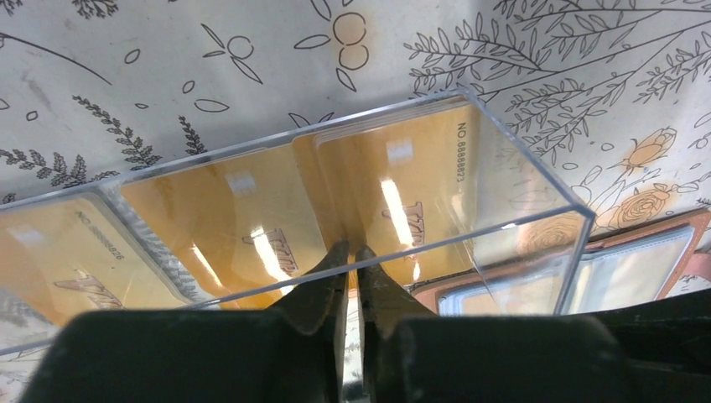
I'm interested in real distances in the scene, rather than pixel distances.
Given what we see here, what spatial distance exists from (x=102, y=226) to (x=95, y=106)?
0.157ft

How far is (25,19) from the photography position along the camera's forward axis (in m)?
0.090

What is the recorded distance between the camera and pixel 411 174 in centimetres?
13.4

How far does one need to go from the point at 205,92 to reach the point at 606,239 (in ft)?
0.651

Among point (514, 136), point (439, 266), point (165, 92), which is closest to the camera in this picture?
point (165, 92)

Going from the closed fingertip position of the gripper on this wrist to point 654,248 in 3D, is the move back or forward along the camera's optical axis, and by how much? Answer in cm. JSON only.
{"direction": "forward", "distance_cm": 4.4}

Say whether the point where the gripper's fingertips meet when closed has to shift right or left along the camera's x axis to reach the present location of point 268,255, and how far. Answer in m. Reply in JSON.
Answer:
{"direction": "left", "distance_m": 0.035}

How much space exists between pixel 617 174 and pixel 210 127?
6.60 inches

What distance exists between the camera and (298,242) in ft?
0.485

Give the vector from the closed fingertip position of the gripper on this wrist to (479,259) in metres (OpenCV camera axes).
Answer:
(0.062, 0.008, 0.028)

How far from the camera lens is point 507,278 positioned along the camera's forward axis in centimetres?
18.8

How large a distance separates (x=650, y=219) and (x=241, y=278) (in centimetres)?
20.4

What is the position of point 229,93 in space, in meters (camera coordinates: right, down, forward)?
(-0.039, -0.034, 0.109)

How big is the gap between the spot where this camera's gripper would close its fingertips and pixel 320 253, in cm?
1.4

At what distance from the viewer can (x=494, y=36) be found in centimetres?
11.0

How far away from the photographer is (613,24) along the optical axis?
4.43 inches

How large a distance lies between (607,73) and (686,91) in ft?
0.125

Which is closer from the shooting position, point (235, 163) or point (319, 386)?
point (319, 386)

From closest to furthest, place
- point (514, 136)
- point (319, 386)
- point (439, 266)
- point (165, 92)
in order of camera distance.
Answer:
point (319, 386) < point (165, 92) < point (514, 136) < point (439, 266)

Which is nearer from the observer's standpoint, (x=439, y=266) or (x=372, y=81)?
(x=372, y=81)

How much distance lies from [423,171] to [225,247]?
0.084m

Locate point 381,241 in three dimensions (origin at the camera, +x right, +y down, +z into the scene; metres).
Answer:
(0.010, 0.015, 0.151)

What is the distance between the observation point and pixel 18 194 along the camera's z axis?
12.2 centimetres

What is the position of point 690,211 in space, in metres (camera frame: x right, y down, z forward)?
(0.171, 0.003, 0.183)

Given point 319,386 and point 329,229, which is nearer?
point 319,386

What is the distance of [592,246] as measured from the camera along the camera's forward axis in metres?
0.186

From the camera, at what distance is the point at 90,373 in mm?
30
